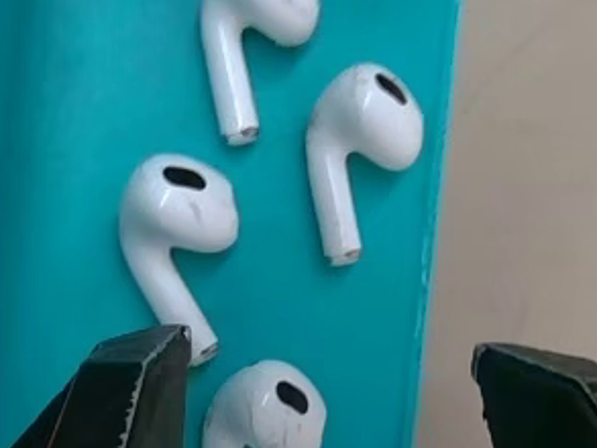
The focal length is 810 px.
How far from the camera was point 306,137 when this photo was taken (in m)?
0.14

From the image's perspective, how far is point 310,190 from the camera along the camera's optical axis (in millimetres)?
140

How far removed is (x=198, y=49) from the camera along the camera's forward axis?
138 mm

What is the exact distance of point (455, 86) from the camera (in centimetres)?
14.6

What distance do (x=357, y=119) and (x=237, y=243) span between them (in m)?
0.03

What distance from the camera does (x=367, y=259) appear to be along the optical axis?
0.461ft

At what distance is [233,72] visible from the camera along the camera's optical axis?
0.440ft

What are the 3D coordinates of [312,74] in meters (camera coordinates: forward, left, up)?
(0.143, -0.002, 0.026)

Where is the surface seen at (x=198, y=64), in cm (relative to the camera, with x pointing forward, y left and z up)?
(13.7, 1.7, 2.7)

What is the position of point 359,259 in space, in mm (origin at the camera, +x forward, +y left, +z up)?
(140, -11, -6)

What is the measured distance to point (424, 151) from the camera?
0.15 metres

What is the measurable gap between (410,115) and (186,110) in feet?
0.12

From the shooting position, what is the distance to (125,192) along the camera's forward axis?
12.7 cm

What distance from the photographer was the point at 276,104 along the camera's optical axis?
140 millimetres
